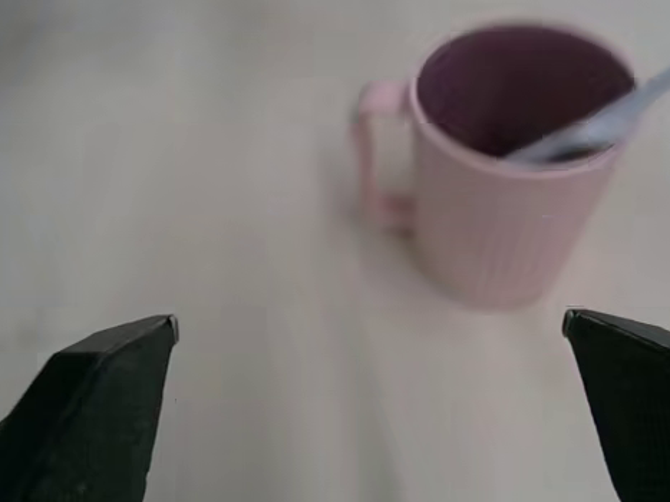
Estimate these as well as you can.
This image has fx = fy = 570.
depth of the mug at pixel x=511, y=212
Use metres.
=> 0.210 metres
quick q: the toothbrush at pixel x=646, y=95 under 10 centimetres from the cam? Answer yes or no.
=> No
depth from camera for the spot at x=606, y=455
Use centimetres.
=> 8.6 centimetres
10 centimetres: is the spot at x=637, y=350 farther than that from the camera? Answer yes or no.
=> No
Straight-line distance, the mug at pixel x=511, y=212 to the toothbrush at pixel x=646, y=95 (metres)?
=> 0.060 metres
